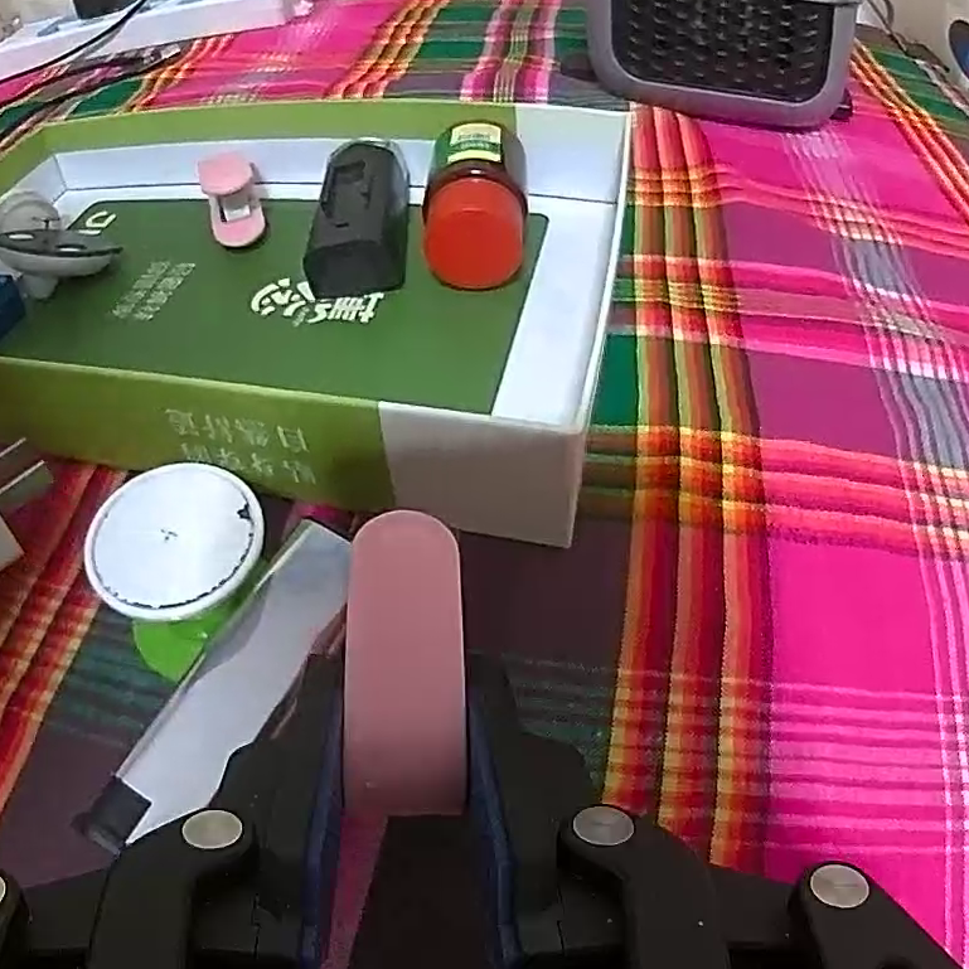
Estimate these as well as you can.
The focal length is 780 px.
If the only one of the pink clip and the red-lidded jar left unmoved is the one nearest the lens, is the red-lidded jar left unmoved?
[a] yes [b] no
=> [b] no
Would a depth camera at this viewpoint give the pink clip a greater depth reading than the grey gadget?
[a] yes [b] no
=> [b] no
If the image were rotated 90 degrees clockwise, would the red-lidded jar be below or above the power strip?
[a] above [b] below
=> [b] below
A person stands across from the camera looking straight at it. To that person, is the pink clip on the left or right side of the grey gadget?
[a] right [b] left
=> [b] left
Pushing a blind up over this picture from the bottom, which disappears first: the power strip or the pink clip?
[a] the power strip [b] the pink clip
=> [b] the pink clip
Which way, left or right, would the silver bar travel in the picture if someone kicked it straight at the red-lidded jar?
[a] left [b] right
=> [b] right
